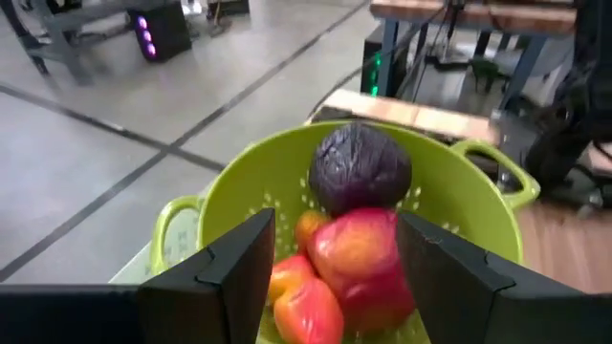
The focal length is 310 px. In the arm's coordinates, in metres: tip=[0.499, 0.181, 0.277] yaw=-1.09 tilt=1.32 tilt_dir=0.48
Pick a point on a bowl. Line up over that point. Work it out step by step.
Bowl: pixel (469, 206)
Spot straight below the gripper: (333, 301)
Error right in the picture ≈ 0.079 m
Error up in the picture ≈ 0.052 m
Picture right, in the arm's axes = (cos(yaw), sin(yaw)) = (cos(-1.09), sin(-1.09)) = (0.462, -0.887)
Picture up, in the arm's axes = (-sin(yaw), cos(yaw)) = (0.887, 0.462)
Move = error right × picture right + error up × picture up = 0.079 × (0.462, -0.887) + 0.052 × (0.887, 0.462) = (0.083, -0.046) m
New position = tip + move = (0.499, 0.181) + (0.083, -0.046) = (0.582, 0.135) m
Length of the move = √(0.083² + (-0.046)²) = 0.095 m
Already lined up (within 0.02 m)? 0.095 ≥ 0.02, so no
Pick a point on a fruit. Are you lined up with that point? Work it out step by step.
Fruit: pixel (356, 238)
Spot straight below the gripper: (333, 301)
Error right in the picture ≈ 0.011 m
Error up in the picture ≈ 0.021 m
Picture right, in the arm's axes = (cos(yaw), sin(yaw)) = (cos(-1.09), sin(-1.09)) = (0.462, -0.887)
Picture up, in the arm's axes = (-sin(yaw), cos(yaw)) = (0.887, 0.462)
Move = error right × picture right + error up × picture up = 0.011 × (0.462, -0.887) + 0.021 × (0.887, 0.462) = (0.024, 0.000) m
New position = tip + move = (0.499, 0.181) + (0.024, 0.000) = (0.523, 0.181) m
Length of the move = √(0.024² + 0.000²) = 0.024 m
Lined up (within 0.02 m)? 0.024 ≥ 0.02, so no
